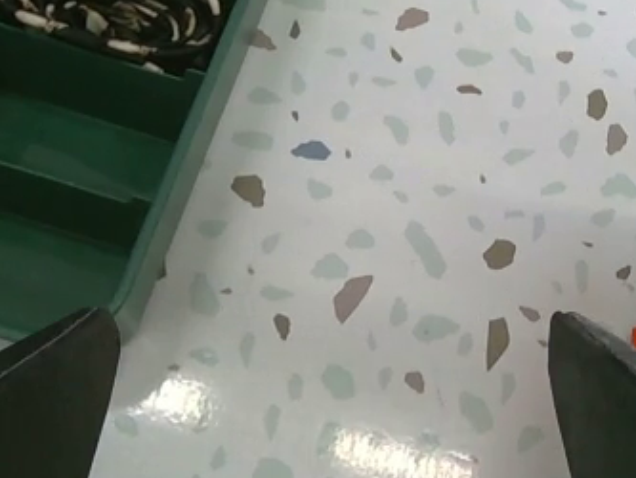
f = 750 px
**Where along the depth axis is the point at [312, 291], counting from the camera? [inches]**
14.3

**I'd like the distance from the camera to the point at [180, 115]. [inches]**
13.7

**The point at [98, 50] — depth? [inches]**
12.6

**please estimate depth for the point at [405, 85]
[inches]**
16.0

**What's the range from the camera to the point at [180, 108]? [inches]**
13.5

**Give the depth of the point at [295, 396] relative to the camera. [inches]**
13.6

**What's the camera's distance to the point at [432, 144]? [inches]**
15.6

